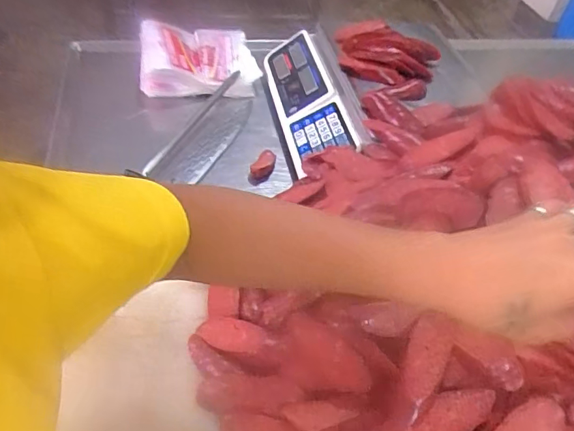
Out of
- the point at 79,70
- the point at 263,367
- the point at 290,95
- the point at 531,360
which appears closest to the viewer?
the point at 531,360

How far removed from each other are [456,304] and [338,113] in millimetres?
468

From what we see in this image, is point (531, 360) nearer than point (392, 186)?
Yes

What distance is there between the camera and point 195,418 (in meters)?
0.450

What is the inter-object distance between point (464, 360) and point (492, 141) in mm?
234

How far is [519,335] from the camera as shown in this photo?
1.011ft

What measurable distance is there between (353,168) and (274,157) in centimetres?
15.4

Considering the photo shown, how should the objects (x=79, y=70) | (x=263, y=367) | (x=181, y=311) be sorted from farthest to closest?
(x=79, y=70), (x=181, y=311), (x=263, y=367)

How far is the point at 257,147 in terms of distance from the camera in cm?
76.0

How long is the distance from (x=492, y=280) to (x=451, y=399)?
0.152 meters

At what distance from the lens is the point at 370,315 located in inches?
17.34

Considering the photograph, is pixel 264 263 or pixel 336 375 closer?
pixel 264 263

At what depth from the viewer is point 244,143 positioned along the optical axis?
766 mm

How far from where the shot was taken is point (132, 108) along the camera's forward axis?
835 mm

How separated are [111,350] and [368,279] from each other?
0.293 m

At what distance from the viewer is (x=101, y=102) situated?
33.88 inches

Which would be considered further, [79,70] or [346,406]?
[79,70]

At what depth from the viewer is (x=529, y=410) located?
39.3cm

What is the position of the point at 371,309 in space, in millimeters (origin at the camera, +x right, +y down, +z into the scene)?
(74, 83, 442)

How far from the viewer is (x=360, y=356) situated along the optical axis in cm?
44.0

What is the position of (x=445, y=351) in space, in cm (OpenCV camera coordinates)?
(13.2, 11.4, 42.0)

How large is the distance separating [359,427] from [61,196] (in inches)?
11.82

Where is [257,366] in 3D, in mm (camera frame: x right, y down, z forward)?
(-27, 140, 467)
